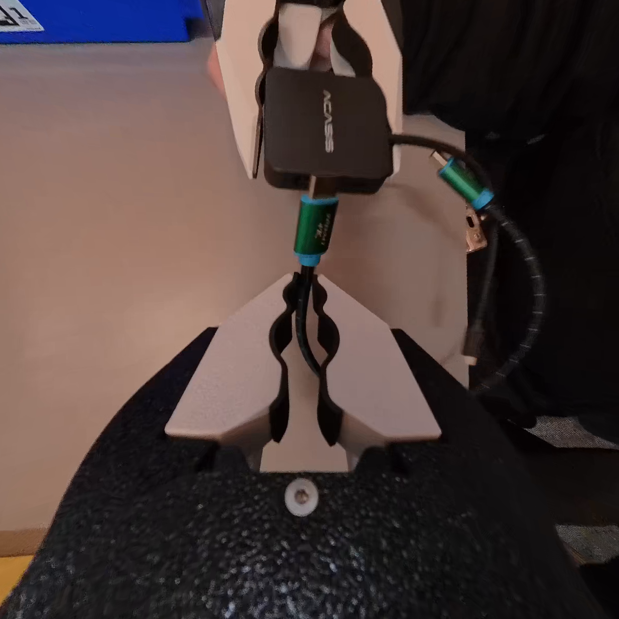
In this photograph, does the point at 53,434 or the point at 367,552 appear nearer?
the point at 367,552

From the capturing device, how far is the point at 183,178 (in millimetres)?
257

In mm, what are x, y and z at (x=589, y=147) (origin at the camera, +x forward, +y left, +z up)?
(254, -250, 146)

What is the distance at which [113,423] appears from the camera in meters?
0.07

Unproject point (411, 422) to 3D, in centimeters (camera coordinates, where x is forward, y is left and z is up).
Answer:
(6.8, -2.4, -2.7)

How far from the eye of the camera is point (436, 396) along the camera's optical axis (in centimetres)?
7.4

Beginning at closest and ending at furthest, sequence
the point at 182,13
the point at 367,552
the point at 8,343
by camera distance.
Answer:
1. the point at 367,552
2. the point at 182,13
3. the point at 8,343

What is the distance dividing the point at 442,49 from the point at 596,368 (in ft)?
1.02

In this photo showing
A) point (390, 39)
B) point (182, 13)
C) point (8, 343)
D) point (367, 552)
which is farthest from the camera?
point (8, 343)

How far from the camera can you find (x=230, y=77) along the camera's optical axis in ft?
0.44

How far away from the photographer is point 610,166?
0.24 meters

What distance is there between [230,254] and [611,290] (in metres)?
0.34

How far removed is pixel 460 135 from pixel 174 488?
1.224 ft

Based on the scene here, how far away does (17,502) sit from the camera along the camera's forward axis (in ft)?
0.81

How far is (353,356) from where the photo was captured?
0.09 m

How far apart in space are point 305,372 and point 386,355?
7.96 inches

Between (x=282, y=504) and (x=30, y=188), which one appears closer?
(x=282, y=504)

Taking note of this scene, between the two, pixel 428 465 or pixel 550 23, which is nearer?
pixel 428 465

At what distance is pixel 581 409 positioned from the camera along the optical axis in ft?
0.95

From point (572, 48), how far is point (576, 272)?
194mm

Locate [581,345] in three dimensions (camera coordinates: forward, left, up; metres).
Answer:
(0.270, -0.256, -0.033)

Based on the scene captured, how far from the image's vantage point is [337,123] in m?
0.13

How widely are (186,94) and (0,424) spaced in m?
0.34
